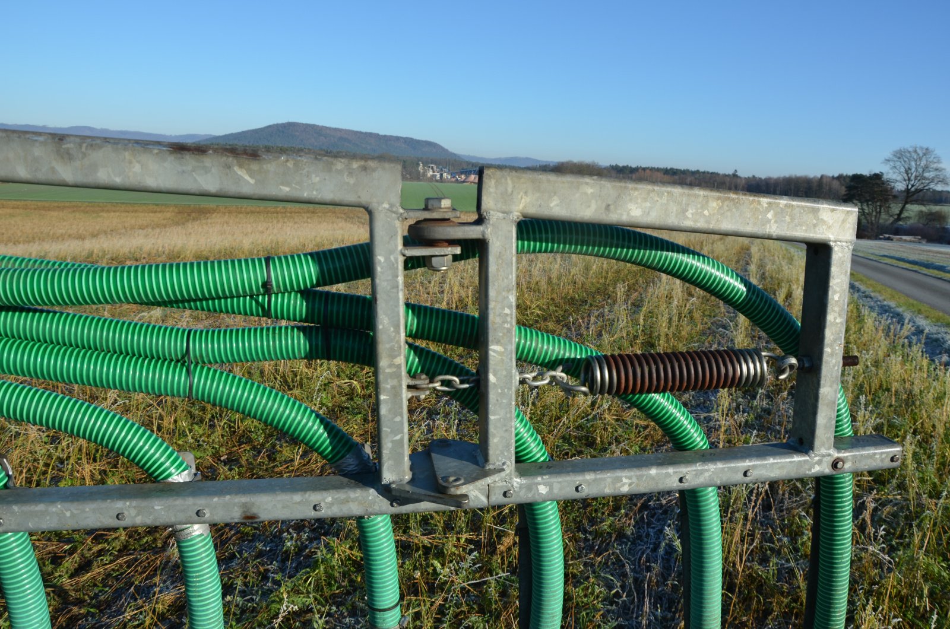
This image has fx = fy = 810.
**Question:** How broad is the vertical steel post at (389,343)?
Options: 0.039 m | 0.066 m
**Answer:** 0.039 m

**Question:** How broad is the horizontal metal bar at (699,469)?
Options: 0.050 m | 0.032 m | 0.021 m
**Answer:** 0.050 m

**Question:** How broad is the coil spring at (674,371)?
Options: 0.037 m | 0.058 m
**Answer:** 0.058 m

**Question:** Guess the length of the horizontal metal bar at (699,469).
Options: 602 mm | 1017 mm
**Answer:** 602 mm

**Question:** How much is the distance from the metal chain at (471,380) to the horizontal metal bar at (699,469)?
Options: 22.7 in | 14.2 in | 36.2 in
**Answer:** 14.2 in

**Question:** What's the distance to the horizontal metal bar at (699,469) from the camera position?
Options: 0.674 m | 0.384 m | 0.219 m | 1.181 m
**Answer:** 1.181 m

